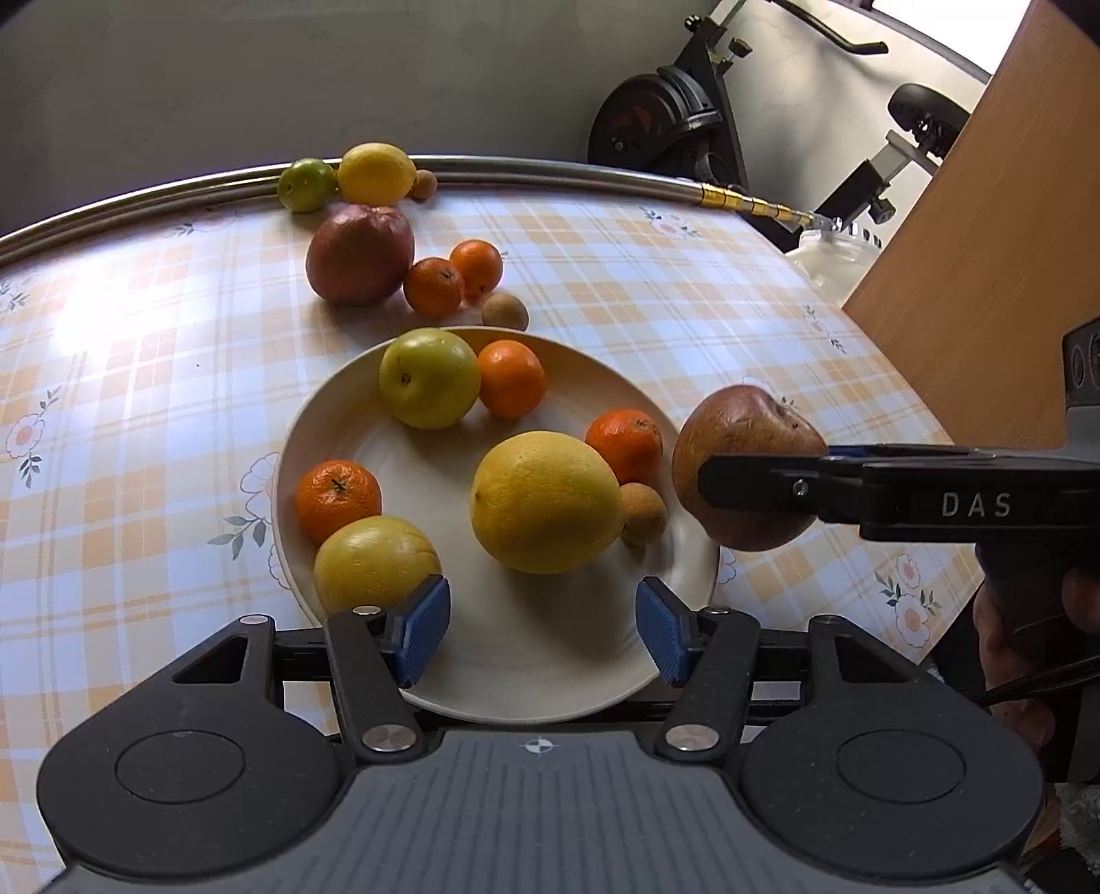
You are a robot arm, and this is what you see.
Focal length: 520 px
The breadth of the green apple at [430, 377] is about 4.7cm.
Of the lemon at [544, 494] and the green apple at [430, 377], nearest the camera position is the lemon.
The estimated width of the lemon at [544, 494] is 5.5cm.
